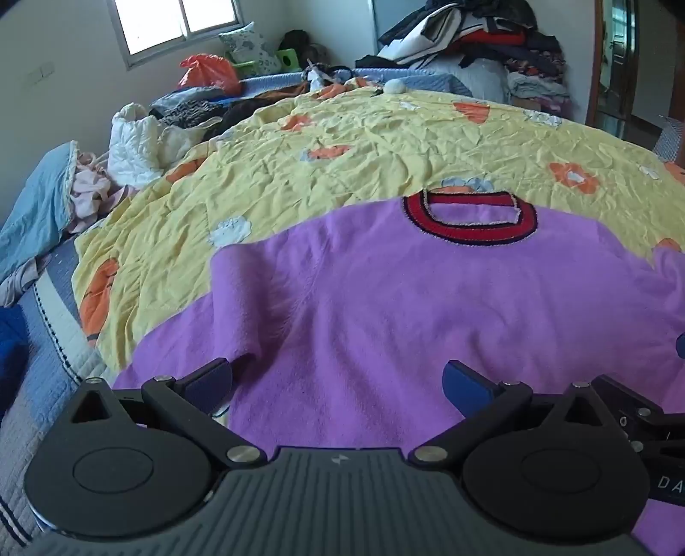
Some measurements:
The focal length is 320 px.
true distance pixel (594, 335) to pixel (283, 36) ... 10.6 feet.
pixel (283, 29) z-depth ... 7.3 feet.
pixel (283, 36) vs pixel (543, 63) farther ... Pixel (283, 36).
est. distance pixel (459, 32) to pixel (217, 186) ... 6.0 feet.
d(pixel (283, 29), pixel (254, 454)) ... 10.8 feet.
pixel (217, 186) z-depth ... 1.7 feet.
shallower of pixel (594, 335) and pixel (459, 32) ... Pixel (594, 335).
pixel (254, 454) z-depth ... 0.2 feet.
